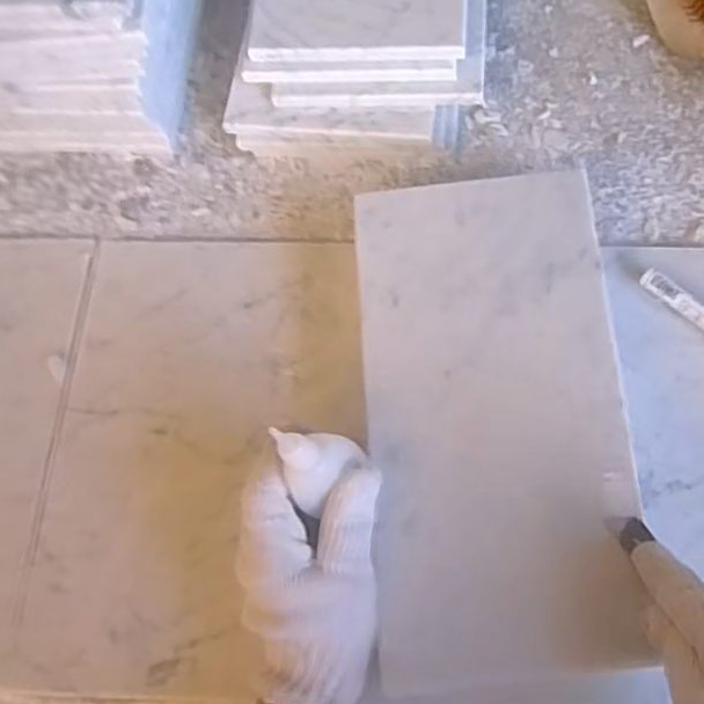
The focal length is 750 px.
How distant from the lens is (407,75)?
549 millimetres

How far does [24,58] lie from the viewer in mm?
559

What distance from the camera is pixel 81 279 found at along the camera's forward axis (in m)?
0.584

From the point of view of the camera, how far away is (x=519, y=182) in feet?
1.580

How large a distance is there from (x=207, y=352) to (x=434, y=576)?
0.754 ft

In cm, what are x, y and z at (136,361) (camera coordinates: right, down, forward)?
(-13.8, 1.0, 55.1)

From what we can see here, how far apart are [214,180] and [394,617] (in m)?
0.365

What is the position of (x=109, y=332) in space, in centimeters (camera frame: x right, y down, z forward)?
(-15.8, -1.0, 56.6)

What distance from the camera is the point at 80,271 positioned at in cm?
58.8

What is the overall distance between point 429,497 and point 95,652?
0.748 ft

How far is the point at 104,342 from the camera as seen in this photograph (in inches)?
22.22

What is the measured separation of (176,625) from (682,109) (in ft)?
1.657

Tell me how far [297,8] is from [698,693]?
0.520 metres

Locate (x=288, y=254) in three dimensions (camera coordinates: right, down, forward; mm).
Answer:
(-37, -67, 563)

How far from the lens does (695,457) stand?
17.16 inches

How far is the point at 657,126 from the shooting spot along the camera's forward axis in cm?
54.6

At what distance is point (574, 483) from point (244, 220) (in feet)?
1.060

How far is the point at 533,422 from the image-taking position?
420 mm
